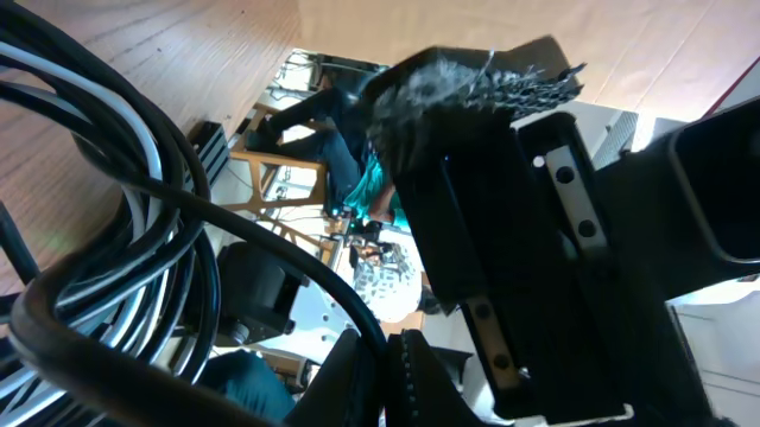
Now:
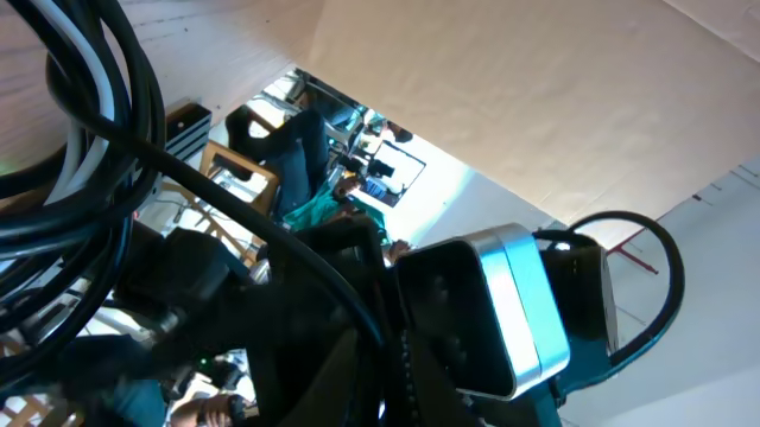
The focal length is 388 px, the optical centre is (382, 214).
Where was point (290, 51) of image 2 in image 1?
[280, 36]
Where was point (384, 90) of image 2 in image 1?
[388, 39]
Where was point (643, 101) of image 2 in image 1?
out of view
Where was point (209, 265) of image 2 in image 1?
[258, 273]
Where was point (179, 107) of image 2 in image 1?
[188, 130]
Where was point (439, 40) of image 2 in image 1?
out of view
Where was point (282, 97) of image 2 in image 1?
[304, 88]
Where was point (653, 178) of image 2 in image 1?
[733, 19]
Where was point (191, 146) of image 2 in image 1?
[215, 163]
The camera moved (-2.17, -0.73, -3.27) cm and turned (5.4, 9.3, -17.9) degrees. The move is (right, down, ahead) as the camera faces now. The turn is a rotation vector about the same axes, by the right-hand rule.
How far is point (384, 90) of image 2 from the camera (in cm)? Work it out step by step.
Match in image 1: (388, 39)
Lens distortion: small
Corrected for the turn = (388, 39) rotated by (-5.4, -9.3, 17.9) degrees = (373, 81)
Disparity in x = 373 - 384 = -11 px
Pixels from centre = 373 - 382 = -9 px
Depth = (focal length × move right - pixels from centre × move ahead) / disparity = (388 × (-2.17) - (-9) × (-3.27)) / (-11) = (-841.96 - 29.43) / (-11) = -871.39 / (-11) = 79.2 cm
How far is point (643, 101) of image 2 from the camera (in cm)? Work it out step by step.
Match in image 1: out of view, so can't triangulate
Estimated depth ≈ 65.7 cm
